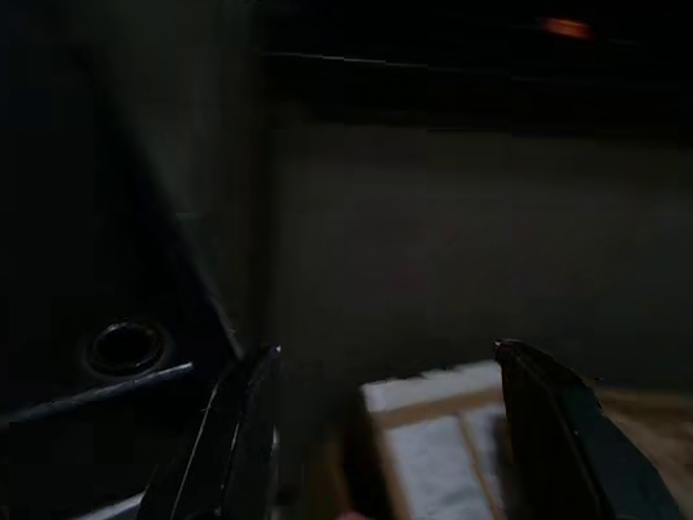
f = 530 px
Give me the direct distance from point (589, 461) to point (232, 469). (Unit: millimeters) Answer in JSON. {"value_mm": 50}
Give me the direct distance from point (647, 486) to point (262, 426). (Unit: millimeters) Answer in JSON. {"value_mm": 58}
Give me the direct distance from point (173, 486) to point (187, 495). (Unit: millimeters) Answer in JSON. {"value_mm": 3}
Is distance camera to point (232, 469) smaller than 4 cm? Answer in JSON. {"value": false}
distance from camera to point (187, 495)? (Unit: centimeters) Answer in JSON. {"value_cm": 6.9}
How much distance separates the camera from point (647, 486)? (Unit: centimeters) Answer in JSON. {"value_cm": 7.0}
